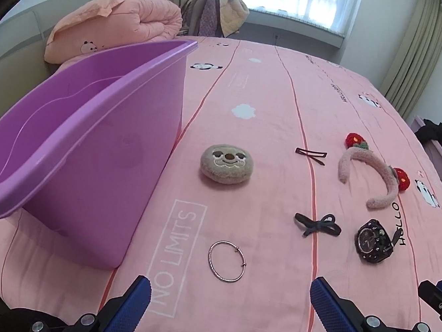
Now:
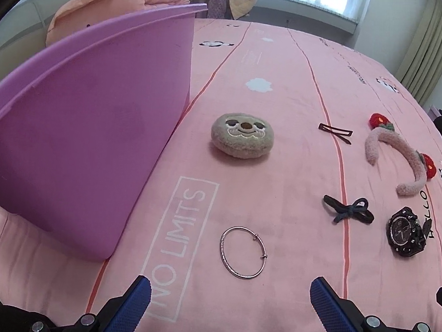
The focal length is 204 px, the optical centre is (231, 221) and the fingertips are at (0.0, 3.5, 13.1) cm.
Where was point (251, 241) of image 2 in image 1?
[233, 252]
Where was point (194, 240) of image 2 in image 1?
[187, 252]
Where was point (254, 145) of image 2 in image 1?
[236, 173]
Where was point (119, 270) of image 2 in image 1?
[126, 277]
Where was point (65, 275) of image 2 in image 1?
[79, 281]
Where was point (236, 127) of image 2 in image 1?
[221, 158]
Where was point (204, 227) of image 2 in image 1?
[195, 241]
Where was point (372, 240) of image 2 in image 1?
[340, 249]
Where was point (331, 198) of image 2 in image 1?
[301, 215]
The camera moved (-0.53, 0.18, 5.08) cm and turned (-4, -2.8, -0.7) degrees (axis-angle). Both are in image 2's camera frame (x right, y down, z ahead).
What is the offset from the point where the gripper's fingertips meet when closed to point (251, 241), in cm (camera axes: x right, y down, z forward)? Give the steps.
Same point in image 1: (233, 252)
Lens distortion: small
With the camera's turn undone = (233, 252) rotated by (4, 2.8, 0.7) degrees = (243, 238)
Shift in x = 243 − 251 = -8 px, too small to triangulate
Estimated depth ≈ 20.2 cm
Right of the camera = (x − centre x) × depth ÷ focal length = (251 − 231) × 20.2 ÷ 204 = 2.0 cm
Down from the camera = (y − centre y) × depth ÷ focal length = (241 − 221) × 20.2 ÷ 204 = 2.0 cm
From the fingertips = (right, down, depth) − fingertips = (2.0, 2.0, 20.2) − (0.0, 3.5, 13.1) = (2.0, -1.5, 7.1) cm
Between the fingers? no
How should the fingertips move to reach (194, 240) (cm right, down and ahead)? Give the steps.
Same point in image 1: (187, 252)
Lens distortion: small
With the camera's turn undone = (187, 252) rotated by (4, 2.8, 0.7) degrees = (197, 237)
Shift in x = 197 − 194 = 3 px, too small to triangulate
Estimated depth ≈ 19.6 cm
Right of the camera ≈ -3.7 cm
Down from the camera ≈ 1.9 cm
From the fingertips = (right, down, depth) − fingertips = (-3.7, 1.9, 19.6) − (0.0, 3.5, 13.1) = (-3.7, -1.6, 6.5) cm
Between the fingers? no
